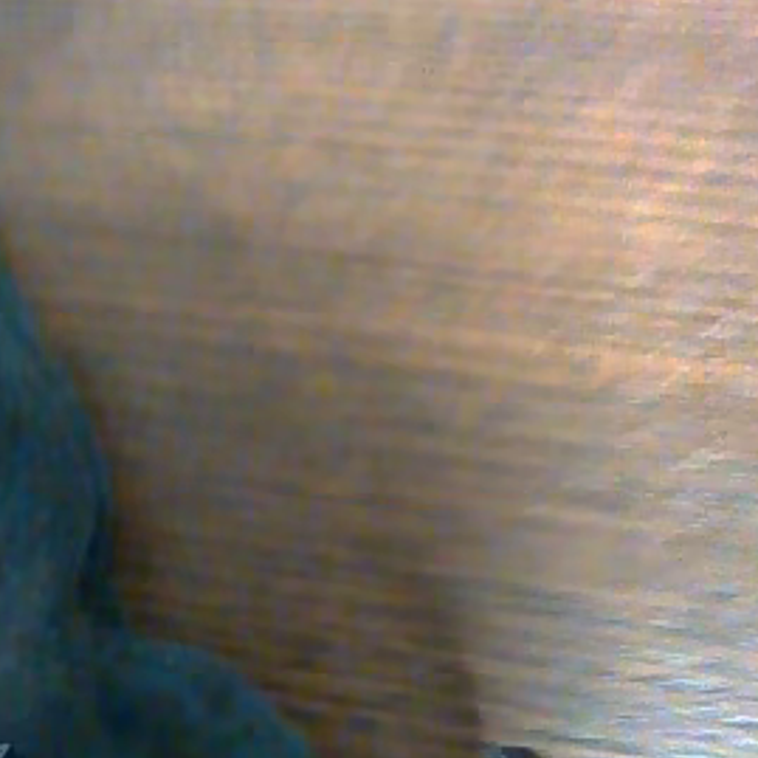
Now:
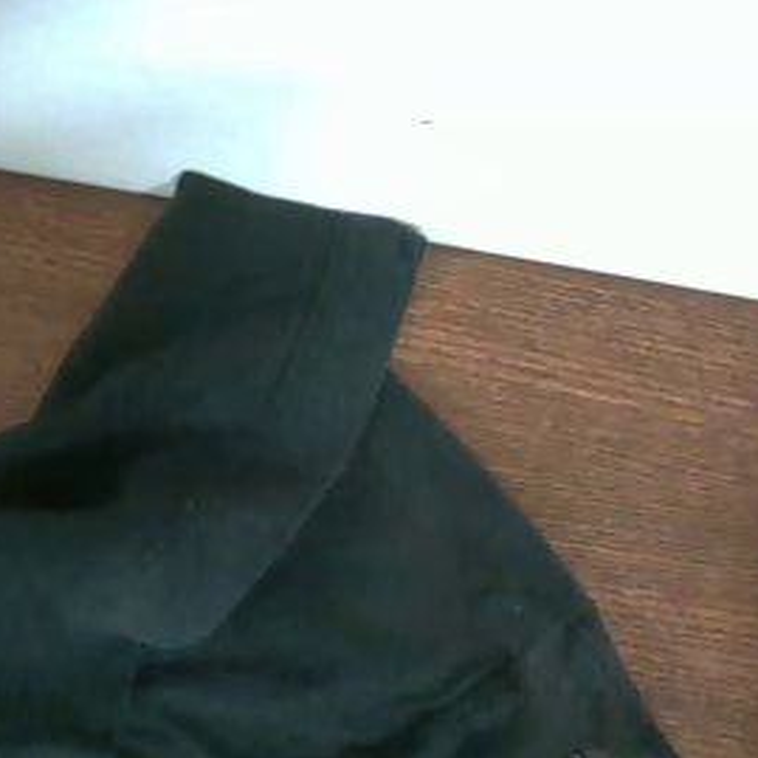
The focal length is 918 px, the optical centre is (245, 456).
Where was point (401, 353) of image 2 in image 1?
out of view
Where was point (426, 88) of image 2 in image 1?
out of view
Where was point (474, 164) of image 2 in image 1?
out of view
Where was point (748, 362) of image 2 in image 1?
out of view
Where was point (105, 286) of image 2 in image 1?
out of view
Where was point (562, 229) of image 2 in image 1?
out of view
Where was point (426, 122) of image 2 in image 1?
out of view
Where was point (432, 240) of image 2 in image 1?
out of view
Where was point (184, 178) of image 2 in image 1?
out of view
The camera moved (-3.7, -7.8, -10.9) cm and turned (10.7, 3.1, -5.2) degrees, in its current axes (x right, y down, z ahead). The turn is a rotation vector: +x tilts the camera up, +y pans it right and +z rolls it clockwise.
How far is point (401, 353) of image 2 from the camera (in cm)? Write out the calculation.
Match in image 1: out of view, so can't triangulate
Depth by eye ≈ 24.2 cm
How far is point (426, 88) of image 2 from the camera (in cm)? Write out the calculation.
Match in image 1: out of view, so can't triangulate
Depth by eye ≈ 20.0 cm
